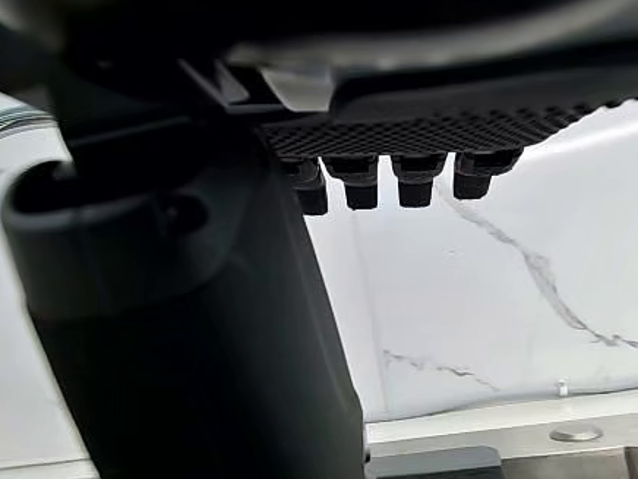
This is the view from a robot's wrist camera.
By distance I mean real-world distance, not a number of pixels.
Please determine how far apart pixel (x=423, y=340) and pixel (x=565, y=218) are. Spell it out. one hundred seventy-one millimetres
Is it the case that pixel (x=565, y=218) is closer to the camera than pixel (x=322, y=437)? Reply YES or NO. NO
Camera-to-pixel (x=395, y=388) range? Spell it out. four hundred one millimetres
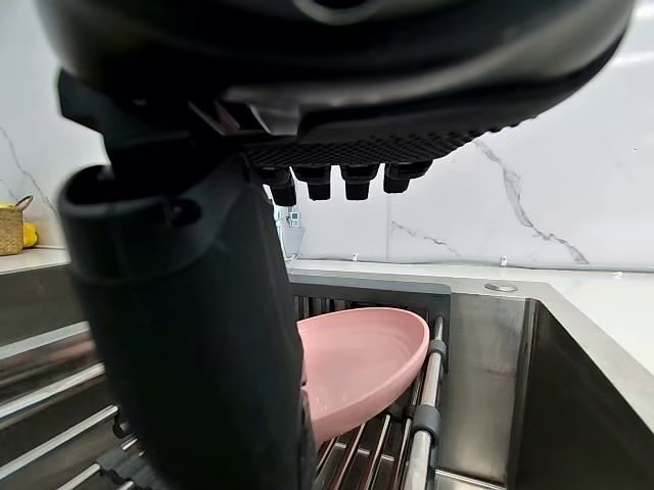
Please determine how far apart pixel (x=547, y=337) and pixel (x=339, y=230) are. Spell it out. three hundred twenty-eight millimetres
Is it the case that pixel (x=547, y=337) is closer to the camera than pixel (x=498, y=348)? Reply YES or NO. YES
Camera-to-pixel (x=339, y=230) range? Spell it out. five hundred ten millimetres
